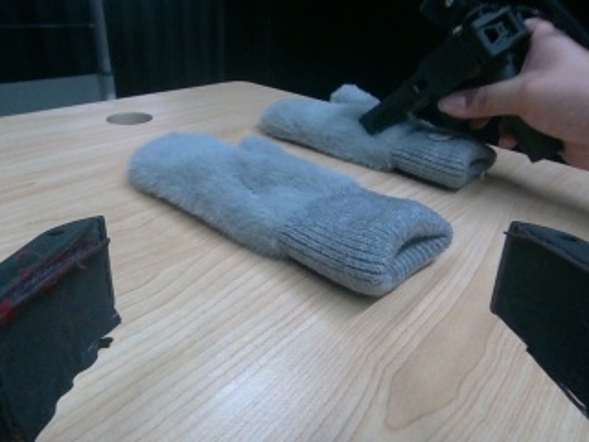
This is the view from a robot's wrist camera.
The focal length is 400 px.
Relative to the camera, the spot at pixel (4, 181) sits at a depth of 28.0 centimeters.
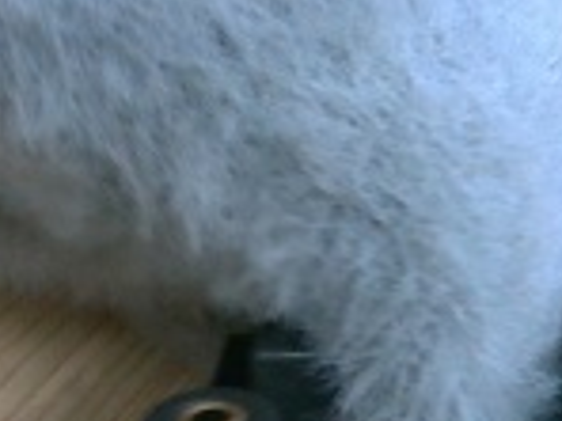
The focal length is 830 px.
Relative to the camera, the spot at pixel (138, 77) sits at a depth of 7.5 centimeters.
